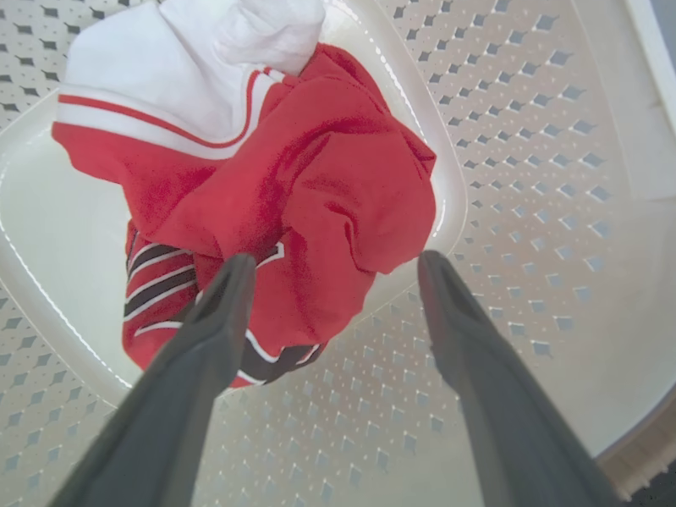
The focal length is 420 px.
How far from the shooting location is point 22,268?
219 millimetres

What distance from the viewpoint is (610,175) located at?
0.529ft

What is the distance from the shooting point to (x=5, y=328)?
200 millimetres

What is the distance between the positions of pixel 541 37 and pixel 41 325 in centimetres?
27.3

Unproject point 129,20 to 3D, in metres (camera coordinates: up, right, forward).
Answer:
(0.100, -0.089, 0.174)

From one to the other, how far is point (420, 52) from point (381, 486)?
0.208m

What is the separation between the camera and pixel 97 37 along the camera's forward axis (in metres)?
0.173

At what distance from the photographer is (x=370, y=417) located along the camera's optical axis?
0.195 meters

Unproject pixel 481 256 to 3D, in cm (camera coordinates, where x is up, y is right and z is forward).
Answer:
(-0.2, 8.3, 24.0)

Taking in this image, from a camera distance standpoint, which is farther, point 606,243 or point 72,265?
point 72,265

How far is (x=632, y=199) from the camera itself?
15.5 centimetres

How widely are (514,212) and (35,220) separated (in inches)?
10.34

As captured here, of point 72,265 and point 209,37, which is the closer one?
point 209,37

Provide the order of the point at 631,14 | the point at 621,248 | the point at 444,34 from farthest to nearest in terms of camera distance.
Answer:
1. the point at 444,34
2. the point at 621,248
3. the point at 631,14

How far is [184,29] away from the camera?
18.4 cm

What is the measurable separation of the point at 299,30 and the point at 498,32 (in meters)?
0.093

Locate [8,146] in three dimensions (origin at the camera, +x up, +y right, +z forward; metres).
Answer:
(0.055, -0.168, 0.210)

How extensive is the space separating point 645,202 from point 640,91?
0.041 meters

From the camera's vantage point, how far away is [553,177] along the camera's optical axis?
0.632 ft

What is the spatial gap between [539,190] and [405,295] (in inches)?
3.82

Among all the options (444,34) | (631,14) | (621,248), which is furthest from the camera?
(444,34)

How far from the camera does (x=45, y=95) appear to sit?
0.200 m

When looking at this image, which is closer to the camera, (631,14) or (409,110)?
(631,14)
